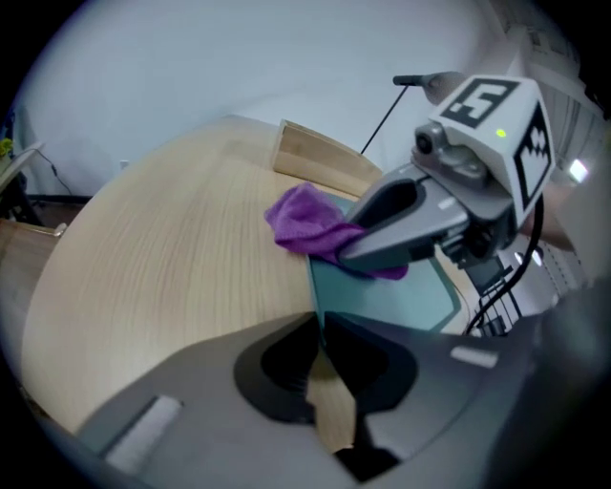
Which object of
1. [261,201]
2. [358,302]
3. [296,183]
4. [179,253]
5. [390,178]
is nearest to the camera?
[179,253]

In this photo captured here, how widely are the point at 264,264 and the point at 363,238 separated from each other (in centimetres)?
8.4

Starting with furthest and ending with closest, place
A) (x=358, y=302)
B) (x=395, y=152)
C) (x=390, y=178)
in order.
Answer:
(x=395, y=152), (x=358, y=302), (x=390, y=178)

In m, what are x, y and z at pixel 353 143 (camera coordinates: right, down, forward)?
(0.290, -0.619, 0.762)

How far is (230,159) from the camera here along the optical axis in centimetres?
21.1

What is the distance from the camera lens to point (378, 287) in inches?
6.34

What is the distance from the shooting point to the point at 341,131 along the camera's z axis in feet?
2.272

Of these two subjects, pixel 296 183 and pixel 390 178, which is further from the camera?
pixel 296 183

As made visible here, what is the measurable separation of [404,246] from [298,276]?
89mm

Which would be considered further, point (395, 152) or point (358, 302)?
point (395, 152)

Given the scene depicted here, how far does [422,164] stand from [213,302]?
19.8 cm

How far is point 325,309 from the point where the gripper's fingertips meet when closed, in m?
0.014

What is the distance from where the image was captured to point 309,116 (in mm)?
602

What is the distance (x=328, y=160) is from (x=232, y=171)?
6.57 inches

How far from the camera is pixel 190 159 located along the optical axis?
163 millimetres

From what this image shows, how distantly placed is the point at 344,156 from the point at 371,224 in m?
0.175

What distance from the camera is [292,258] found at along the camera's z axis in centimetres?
13.8

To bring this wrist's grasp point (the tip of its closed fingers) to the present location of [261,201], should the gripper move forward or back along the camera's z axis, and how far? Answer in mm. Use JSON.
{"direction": "forward", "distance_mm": 62}

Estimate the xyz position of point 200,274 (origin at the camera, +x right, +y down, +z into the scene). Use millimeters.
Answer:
(-78, 23, 91)

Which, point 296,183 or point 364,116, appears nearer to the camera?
point 296,183

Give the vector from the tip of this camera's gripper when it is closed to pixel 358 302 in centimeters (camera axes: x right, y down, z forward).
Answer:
(4.8, 1.1, 3.6)

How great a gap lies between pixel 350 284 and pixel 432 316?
15.7 centimetres

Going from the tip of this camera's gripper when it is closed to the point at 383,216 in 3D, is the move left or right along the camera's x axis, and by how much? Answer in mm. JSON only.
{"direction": "right", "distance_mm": 68}

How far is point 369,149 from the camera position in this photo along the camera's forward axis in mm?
807

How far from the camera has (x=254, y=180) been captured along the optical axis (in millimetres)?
196

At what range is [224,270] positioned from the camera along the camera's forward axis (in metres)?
0.102

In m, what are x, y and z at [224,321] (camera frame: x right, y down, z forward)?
(-0.054, 0.051, 0.080)
